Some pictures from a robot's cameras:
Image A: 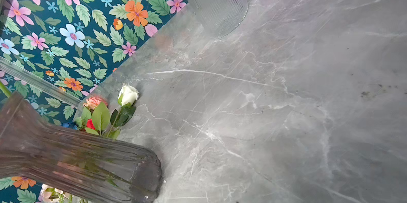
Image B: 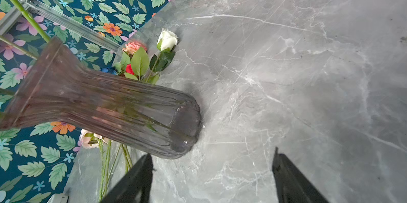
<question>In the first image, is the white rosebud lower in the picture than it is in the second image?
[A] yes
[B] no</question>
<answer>A</answer>
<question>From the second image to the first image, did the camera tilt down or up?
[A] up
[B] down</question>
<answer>A</answer>
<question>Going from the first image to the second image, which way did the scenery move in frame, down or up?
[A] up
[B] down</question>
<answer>A</answer>
